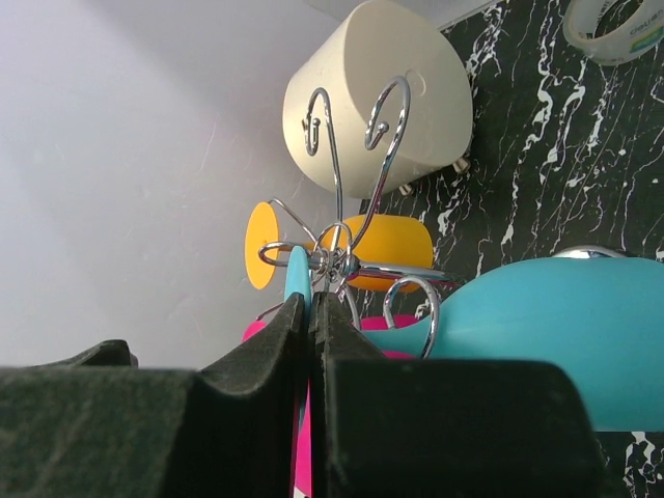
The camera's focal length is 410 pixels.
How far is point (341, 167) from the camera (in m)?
0.573
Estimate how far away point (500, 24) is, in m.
0.609
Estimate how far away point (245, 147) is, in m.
0.774
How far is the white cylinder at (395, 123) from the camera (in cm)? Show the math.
Actual size ≈ 23.1 cm
Endpoints: (317, 51), (442, 166)
Apparent size = √((442 − 317)² + (166 − 51)²) = 170 px
Depth = focal length × actual size ÷ apparent size = 410 × 23.1 ÷ 170 = 55.7 cm
